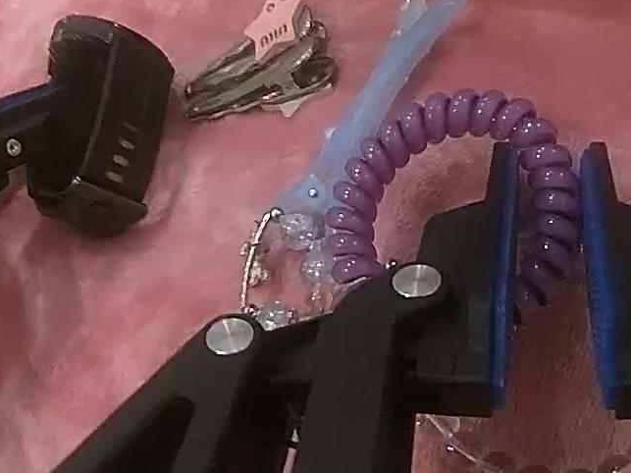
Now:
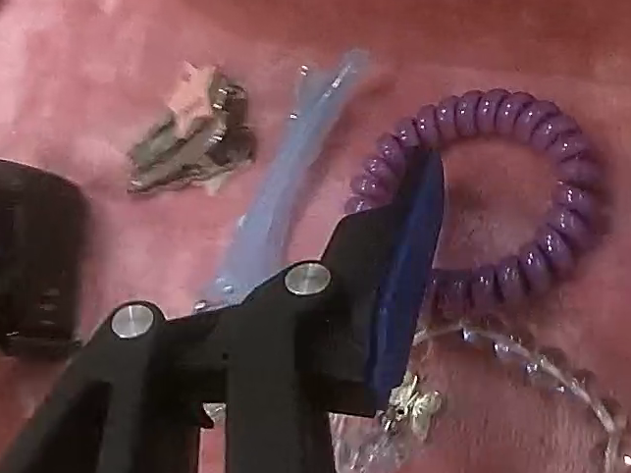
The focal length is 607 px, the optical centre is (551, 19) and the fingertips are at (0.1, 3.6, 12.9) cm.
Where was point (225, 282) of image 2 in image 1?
[306, 189]
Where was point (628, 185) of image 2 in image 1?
out of view
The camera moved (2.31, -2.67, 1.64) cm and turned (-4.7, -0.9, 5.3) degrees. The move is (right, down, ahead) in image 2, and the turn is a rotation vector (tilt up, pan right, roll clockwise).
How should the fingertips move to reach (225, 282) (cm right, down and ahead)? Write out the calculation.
Same point in image 1: (306, 189)
Lens distortion: too large to triangulate
Depth ~ 11.6 cm
Right of the camera ~ -7.5 cm
Down from the camera ~ 6.1 cm
Offset = (right, down, depth) - fingertips = (-7.5, 6.1, 11.6) - (0.1, 3.6, 12.9) = (-7.6, 2.5, -1.3) cm
Between the fingers? no
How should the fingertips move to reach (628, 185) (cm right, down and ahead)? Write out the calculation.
Same point in image 1: out of view, so can't triangulate
Depth ~ 12.1 cm
Right of the camera = (x - centre x) * depth / focal length = (628 - 551) * 12.1 / 607 = 1.5 cm
Down from the camera = (y - centre y) * depth / focal length = (185 - 19) * 12.1 / 607 = 3.3 cm
Offset = (right, down, depth) - fingertips = (1.5, 3.3, 12.1) - (0.1, 3.6, 12.9) = (1.4, -0.3, -0.8) cm
Between the fingers? yes
